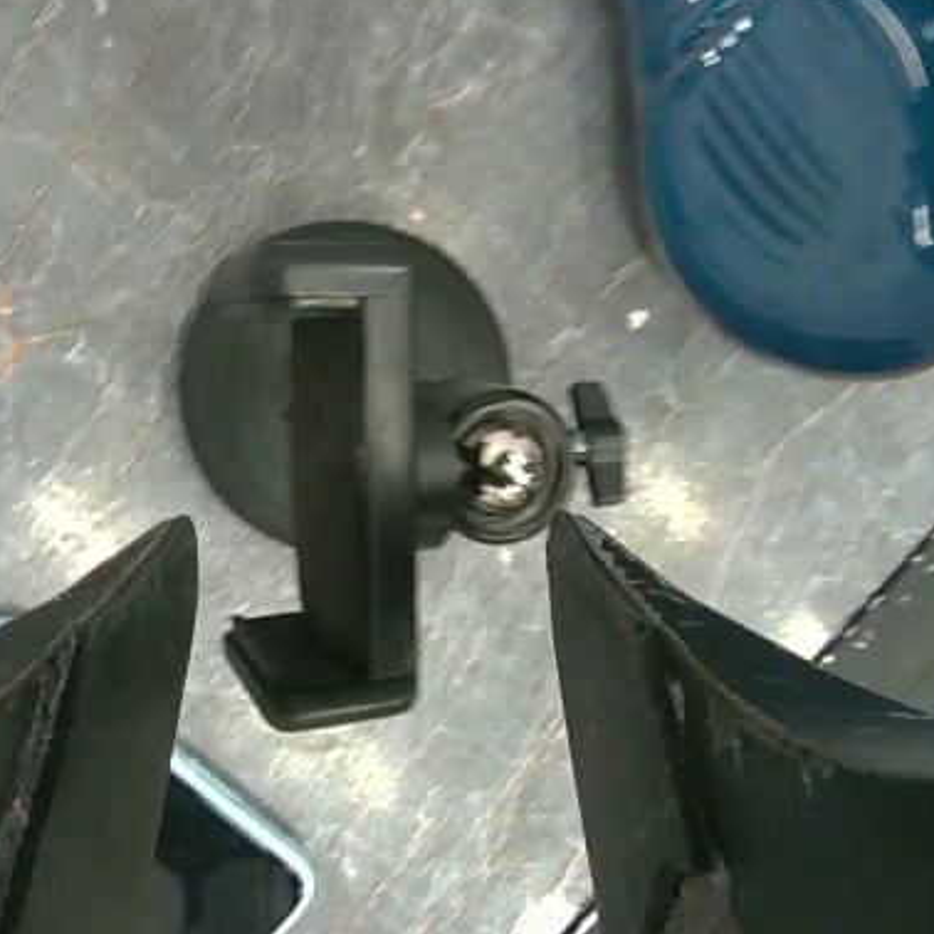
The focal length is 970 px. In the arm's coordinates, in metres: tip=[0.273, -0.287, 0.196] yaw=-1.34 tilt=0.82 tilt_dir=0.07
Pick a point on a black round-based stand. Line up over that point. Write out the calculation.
Black round-based stand: at (233, 389)
Going straight down, the gripper lands at: (371, 527)
Offset right in the image ≈ -0.019 m
Offset up in the image ≈ 0.012 m
Image right, in the arm's axes = (cos(yaw), sin(yaw)) = (cos(-1.34), sin(-1.34)) = (0.229, -0.973)
Image up, in the arm's axes = (-sin(yaw), cos(yaw)) = (0.973, 0.229)
Move = offset right · image right + offset up · image up = -0.019 · (0.229, -0.973) + 0.012 · (0.973, 0.229) = (0.007, 0.021) m
Target = tip + move = (0.273, -0.287) + (0.007, 0.021) = (0.280, -0.266) m
Length of the move = √(0.007² + 0.021²) = 0.022 m
Lined up already (within 0.02 m)? 0.022 ≥ 0.02, so no
